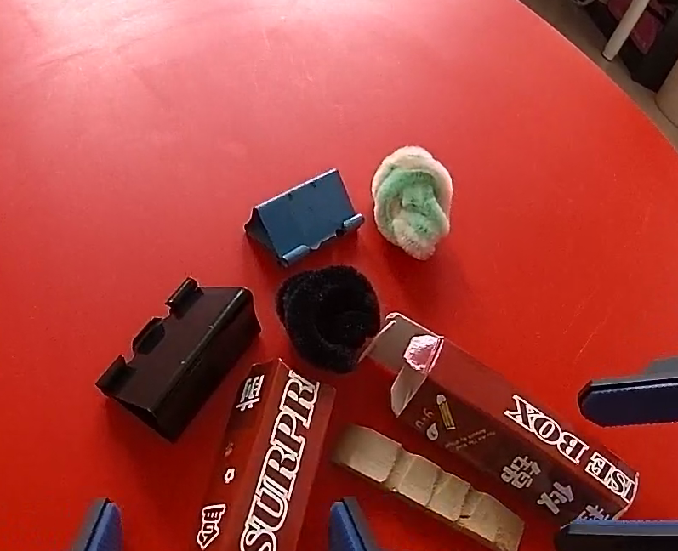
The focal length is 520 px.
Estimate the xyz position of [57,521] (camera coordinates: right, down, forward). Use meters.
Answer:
(-0.068, 0.059, 0.104)

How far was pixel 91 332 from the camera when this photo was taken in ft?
0.437

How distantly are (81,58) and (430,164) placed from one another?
15.6 cm

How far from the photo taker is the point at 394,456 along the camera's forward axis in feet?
0.425

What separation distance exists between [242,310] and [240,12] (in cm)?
18.2

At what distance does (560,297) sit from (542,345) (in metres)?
0.024

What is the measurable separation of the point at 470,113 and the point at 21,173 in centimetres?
18.6

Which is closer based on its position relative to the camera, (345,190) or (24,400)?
(24,400)

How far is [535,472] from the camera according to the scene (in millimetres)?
130

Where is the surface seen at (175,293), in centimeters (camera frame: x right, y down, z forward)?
(-4.4, 0.4, 13.6)

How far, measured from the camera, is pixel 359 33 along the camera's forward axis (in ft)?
0.808

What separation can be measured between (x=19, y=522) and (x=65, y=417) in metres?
0.031

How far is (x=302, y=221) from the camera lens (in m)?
0.157

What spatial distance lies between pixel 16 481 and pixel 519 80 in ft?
0.934

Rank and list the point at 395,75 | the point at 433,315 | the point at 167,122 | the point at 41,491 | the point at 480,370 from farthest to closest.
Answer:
the point at 395,75
the point at 167,122
the point at 433,315
the point at 480,370
the point at 41,491

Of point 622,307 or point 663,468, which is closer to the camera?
point 663,468

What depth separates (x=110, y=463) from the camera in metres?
0.115

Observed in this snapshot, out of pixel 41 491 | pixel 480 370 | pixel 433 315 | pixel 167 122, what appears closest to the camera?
pixel 41 491

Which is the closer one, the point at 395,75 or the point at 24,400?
the point at 24,400

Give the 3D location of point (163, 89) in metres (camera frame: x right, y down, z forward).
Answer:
(-0.066, -0.078, 0.195)

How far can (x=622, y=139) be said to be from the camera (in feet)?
0.854

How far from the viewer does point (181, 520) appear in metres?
0.113

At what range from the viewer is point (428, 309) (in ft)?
0.535
